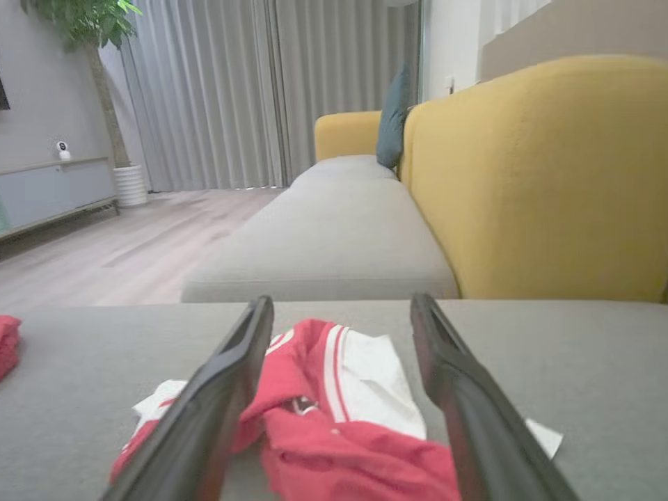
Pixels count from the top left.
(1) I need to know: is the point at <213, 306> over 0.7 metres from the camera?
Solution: nope
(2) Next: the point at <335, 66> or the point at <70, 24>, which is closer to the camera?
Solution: The point at <70, 24> is closer.
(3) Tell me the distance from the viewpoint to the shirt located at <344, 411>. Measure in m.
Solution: 0.258 metres from the camera.
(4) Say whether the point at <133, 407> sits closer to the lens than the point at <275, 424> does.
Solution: nope
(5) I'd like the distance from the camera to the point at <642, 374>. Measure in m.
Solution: Looks like 0.290 metres.
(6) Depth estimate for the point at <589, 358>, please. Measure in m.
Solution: I'd say 0.315 metres.
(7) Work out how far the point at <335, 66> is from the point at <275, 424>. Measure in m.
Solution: 3.769 metres or so.
